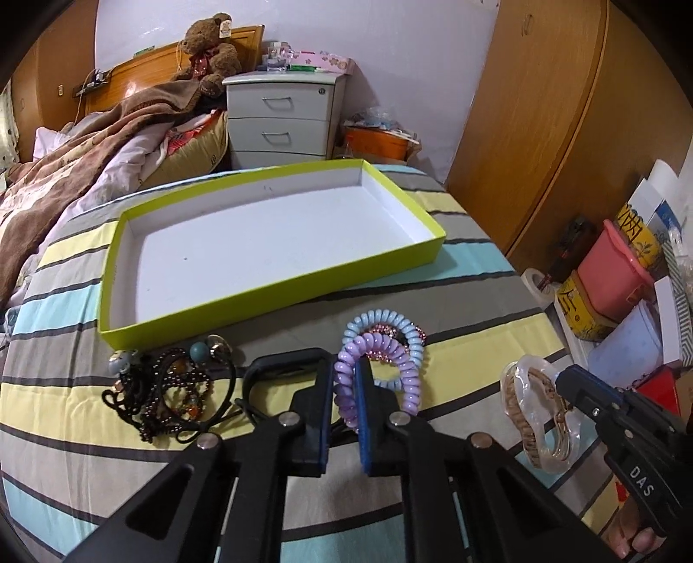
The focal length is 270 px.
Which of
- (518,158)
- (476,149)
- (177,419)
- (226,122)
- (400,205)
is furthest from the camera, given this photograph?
(476,149)

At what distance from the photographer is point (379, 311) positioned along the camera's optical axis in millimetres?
172

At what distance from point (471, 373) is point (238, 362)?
0.161m

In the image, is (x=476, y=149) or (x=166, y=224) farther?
(x=476, y=149)

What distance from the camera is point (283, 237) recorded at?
9.01 inches

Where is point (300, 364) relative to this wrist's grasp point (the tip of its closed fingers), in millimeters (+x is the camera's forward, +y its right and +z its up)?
(19, -24, -4)

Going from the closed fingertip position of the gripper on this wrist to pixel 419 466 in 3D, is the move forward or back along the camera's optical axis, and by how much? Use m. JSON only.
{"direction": "back", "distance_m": 0.073}

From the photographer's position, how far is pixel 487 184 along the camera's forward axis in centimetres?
80.2

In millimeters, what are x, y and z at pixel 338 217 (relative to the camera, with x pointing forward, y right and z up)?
(258, -4, 81)

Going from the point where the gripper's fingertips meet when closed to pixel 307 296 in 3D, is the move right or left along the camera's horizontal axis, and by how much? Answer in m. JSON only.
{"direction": "left", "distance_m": 0.024}

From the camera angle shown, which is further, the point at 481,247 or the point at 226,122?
the point at 226,122

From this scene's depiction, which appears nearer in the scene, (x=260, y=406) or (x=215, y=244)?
(x=260, y=406)

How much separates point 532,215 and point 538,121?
0.283 m

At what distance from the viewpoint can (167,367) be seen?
13.1 centimetres

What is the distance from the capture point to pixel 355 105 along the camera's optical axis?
3.426 ft

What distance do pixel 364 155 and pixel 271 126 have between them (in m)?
0.437

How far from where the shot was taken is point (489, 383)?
0.168 meters

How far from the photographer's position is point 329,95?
0.690 metres

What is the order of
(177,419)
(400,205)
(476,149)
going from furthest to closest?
(476,149)
(400,205)
(177,419)

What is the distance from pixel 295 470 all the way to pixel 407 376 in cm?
8.3

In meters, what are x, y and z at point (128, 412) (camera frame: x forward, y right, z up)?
(0.109, -0.127, -0.068)

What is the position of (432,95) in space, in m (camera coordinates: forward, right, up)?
(0.962, 0.438, 0.985)

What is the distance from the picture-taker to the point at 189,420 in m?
0.122

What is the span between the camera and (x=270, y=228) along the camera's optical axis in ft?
0.768

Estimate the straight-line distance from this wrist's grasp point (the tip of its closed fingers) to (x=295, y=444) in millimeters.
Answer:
62

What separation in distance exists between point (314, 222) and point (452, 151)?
1320 millimetres

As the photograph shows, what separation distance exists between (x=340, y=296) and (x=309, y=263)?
39mm
